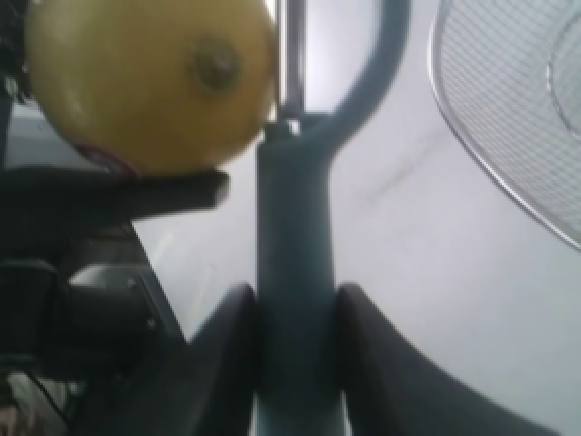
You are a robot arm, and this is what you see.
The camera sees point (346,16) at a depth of 17 in.
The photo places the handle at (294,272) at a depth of 4 in.
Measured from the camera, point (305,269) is 4 in away.
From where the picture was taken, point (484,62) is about 11 in away.
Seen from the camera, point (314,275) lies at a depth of 4 in.
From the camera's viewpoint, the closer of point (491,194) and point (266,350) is point (266,350).
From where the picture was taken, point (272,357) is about 4 in away.
